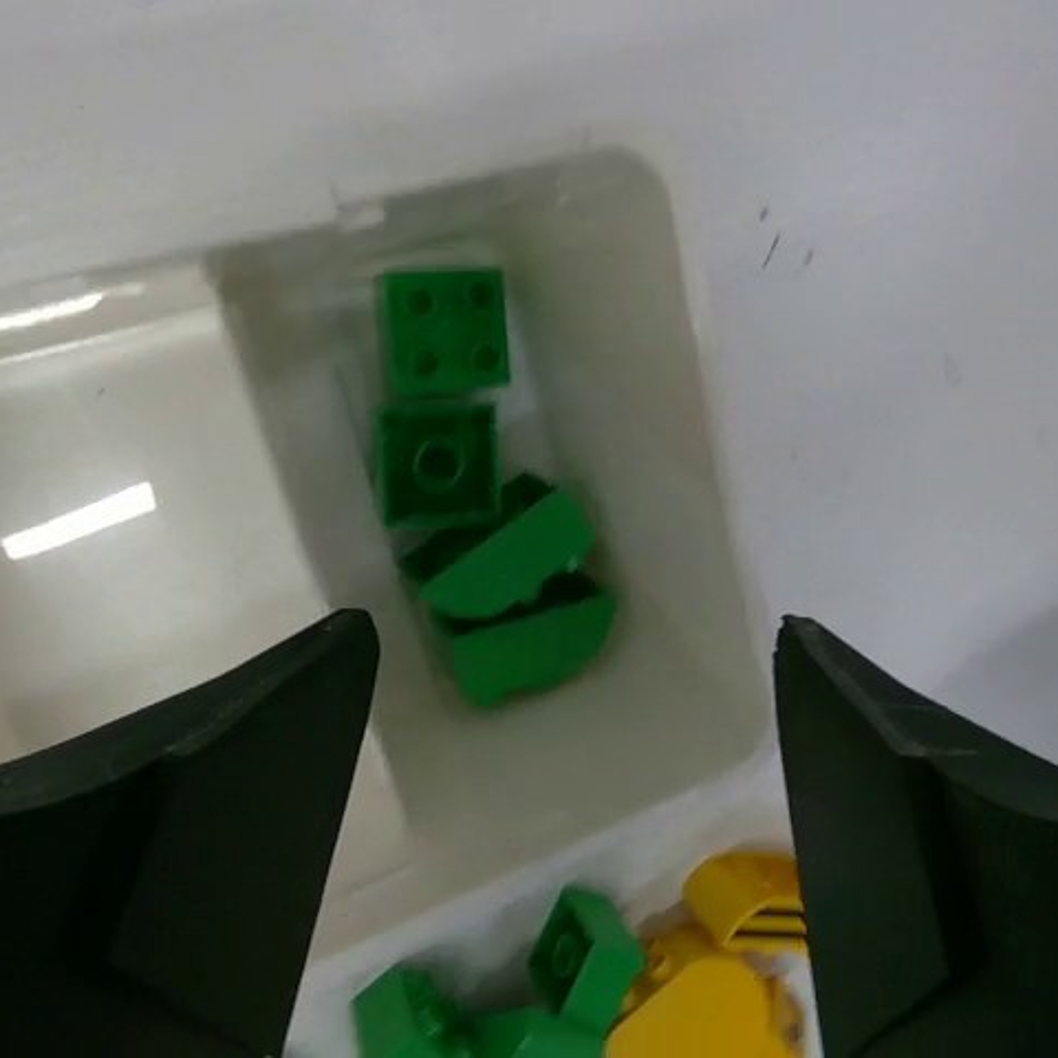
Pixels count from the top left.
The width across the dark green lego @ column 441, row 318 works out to 3cm.
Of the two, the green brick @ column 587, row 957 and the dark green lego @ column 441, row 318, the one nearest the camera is the dark green lego.
